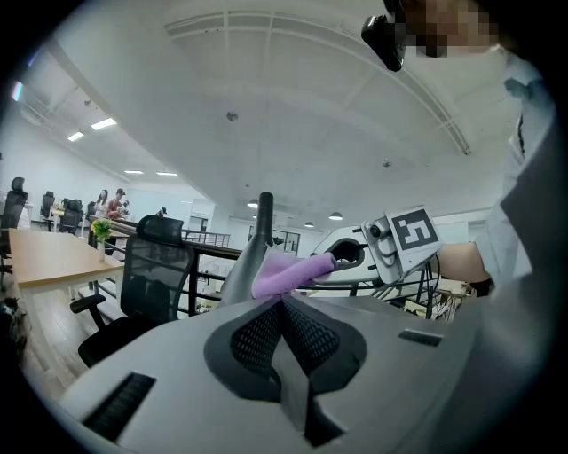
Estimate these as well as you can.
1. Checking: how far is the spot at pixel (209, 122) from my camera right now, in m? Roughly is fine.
About 2.2 m
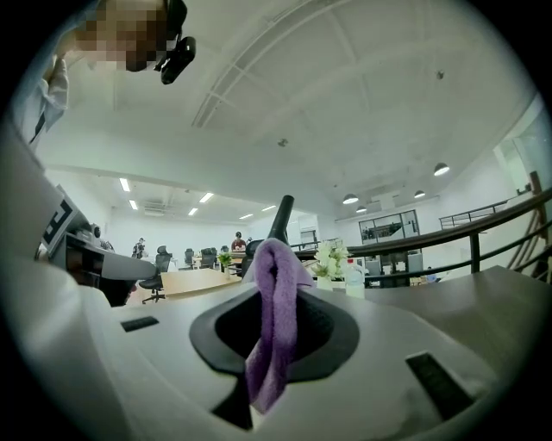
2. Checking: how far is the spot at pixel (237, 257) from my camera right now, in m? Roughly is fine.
About 1.6 m
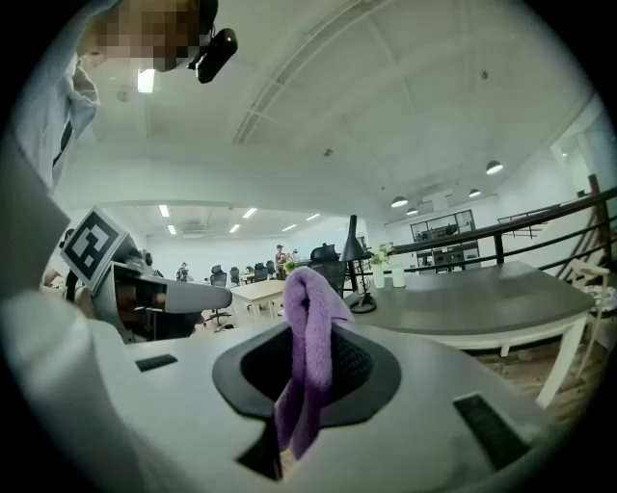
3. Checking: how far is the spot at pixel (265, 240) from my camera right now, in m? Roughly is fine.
About 6.2 m
